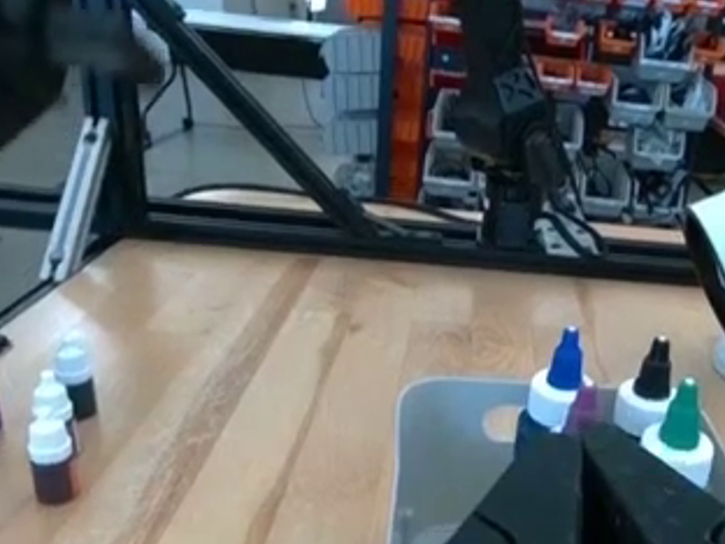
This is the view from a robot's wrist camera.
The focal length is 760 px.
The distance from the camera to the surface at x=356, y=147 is 271.4 cm.
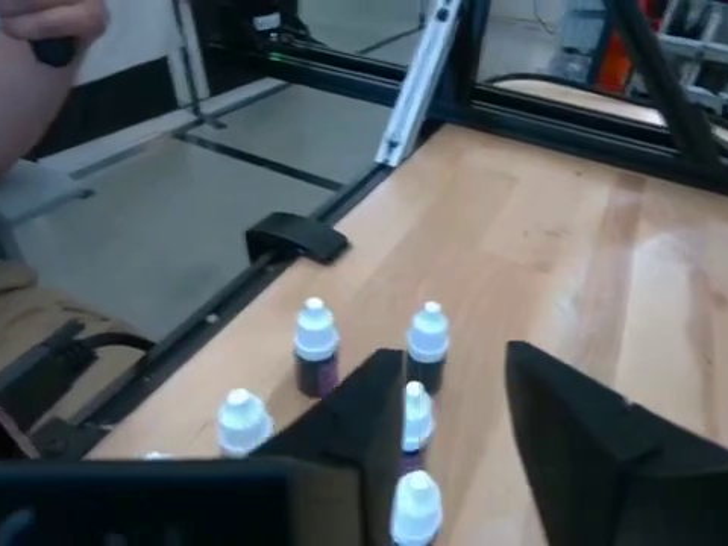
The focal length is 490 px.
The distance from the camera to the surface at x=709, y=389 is 22.5 cm.
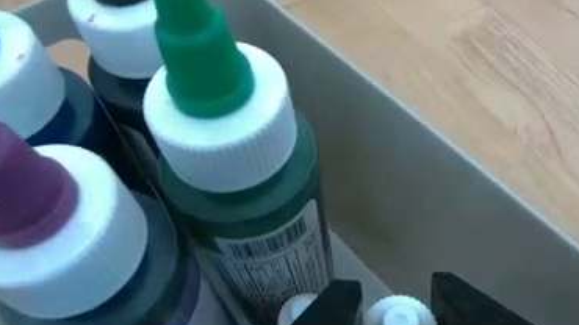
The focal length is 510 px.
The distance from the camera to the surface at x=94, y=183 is 10.1 cm.
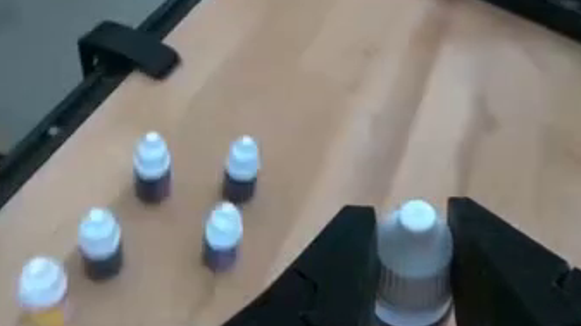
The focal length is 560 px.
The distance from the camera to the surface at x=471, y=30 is 46.1 cm.
